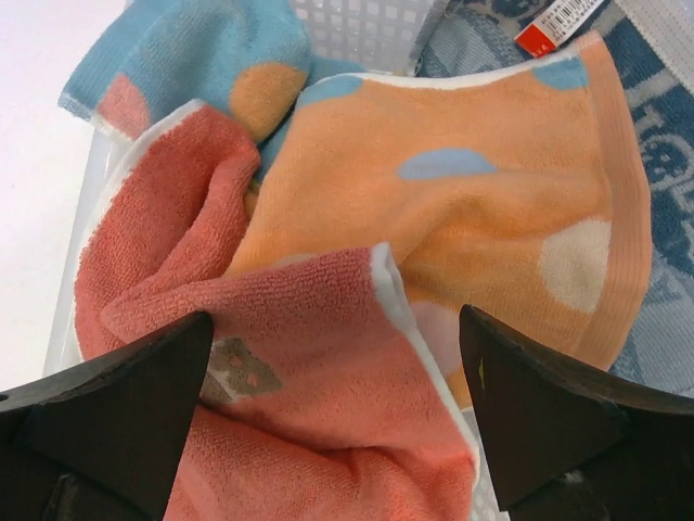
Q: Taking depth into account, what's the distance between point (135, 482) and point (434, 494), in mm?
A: 193
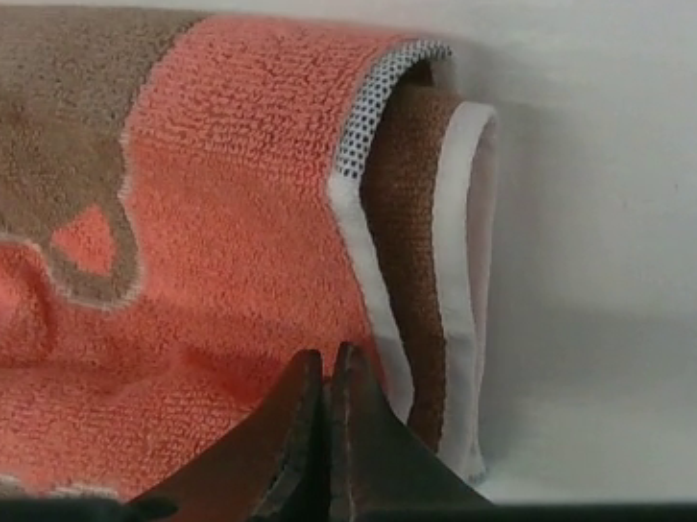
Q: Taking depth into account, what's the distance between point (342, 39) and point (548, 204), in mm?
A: 53
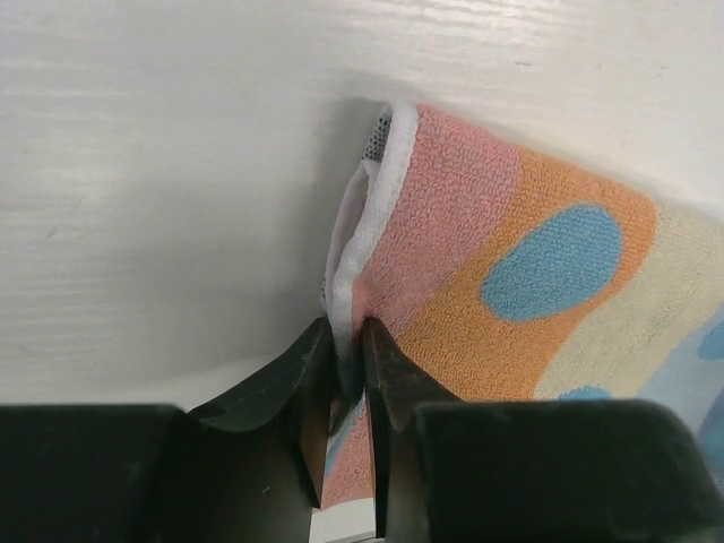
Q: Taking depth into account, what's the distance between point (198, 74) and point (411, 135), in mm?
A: 55
